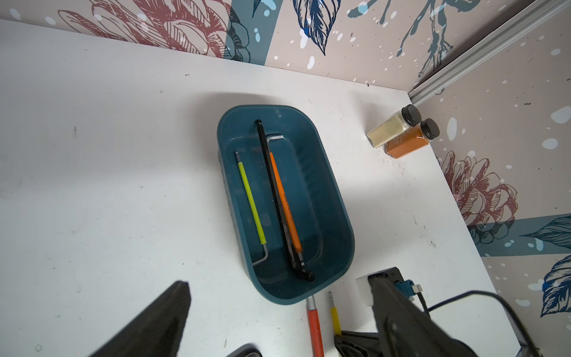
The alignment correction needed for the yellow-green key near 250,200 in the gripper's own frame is 4.8 centimeters left and 8.3 centimeters down.
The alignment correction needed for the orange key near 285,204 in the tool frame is 0.6 centimeters right and 9.5 centimeters down.
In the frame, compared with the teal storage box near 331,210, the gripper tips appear lower.
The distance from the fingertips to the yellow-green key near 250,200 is 21.7 centimeters.
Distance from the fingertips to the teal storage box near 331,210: 23.5 centimeters.
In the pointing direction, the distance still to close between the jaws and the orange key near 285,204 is 20.2 centimeters.
